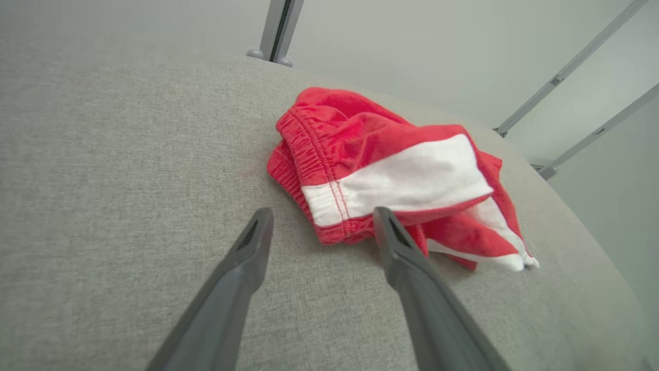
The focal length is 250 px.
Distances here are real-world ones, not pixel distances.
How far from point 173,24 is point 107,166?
51.3 centimetres

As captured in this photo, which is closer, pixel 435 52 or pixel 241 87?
pixel 241 87

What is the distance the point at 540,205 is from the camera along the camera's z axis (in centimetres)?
38.0

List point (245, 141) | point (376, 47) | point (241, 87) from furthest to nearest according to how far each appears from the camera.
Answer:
point (376, 47) → point (241, 87) → point (245, 141)

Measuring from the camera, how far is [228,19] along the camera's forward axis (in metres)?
0.513

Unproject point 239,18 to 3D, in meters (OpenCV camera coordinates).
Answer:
(-0.189, -0.366, 0.518)

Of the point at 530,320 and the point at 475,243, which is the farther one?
the point at 530,320

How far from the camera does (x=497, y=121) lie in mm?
1036

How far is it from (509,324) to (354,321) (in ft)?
0.468

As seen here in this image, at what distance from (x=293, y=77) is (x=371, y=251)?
9.21 inches

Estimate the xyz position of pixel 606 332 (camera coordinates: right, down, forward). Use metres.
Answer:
(0.303, 0.152, 0.257)

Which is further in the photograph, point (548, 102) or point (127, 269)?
point (548, 102)

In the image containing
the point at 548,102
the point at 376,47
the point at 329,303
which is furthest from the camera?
the point at 548,102

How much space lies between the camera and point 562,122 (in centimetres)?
113.3

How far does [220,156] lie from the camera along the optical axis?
17.5 cm

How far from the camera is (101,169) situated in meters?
0.135

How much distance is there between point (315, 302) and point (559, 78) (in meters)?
1.240

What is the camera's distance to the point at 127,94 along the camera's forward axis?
6.99 inches

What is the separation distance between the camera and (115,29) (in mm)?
464

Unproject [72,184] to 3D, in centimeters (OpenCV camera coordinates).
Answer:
(-13.3, -0.5, 12.5)

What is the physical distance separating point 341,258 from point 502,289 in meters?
0.155

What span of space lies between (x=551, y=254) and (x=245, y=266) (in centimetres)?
36.3

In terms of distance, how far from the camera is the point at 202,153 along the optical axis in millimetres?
170
